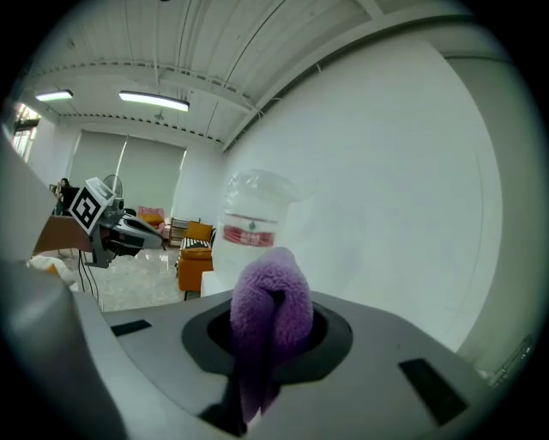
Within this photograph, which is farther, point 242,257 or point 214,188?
point 214,188

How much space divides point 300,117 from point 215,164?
286.9cm

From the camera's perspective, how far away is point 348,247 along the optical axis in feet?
1.834

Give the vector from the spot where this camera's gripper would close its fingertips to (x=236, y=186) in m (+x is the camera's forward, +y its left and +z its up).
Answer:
(0.360, 0.134, 0.180)

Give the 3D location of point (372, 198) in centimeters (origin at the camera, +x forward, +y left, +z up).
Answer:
(49.8, -44.6, 10.2)

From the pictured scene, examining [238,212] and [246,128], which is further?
[246,128]

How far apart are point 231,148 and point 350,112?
3.024 meters

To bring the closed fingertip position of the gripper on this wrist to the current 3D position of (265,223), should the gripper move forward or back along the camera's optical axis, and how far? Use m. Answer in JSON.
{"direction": "forward", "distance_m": 0.347}

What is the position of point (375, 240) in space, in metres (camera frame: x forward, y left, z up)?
(0.467, -0.433, -0.083)

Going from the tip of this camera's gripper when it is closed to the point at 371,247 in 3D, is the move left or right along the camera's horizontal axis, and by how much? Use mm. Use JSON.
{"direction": "right", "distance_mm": 429}

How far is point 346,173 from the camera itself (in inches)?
24.08

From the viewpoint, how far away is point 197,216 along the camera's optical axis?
9.945ft

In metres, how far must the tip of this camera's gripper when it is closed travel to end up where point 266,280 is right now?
0.042

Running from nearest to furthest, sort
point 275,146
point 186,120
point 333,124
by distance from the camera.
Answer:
point 333,124 → point 275,146 → point 186,120

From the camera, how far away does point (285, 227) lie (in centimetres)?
94.1

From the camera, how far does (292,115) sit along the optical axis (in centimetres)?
107.7

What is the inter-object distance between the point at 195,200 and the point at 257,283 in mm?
3551

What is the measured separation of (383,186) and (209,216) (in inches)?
136.69

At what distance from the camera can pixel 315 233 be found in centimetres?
72.7

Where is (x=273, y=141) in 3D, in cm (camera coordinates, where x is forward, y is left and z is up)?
(130.2, 0.8, 87.8)

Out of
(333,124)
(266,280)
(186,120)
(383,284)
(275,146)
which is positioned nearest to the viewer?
(266,280)

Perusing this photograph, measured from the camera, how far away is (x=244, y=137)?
2.242 meters

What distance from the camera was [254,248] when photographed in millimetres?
451

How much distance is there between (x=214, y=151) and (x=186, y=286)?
3272mm

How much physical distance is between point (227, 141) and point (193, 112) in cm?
99.5

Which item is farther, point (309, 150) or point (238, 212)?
point (309, 150)

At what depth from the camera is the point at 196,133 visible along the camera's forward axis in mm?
2654
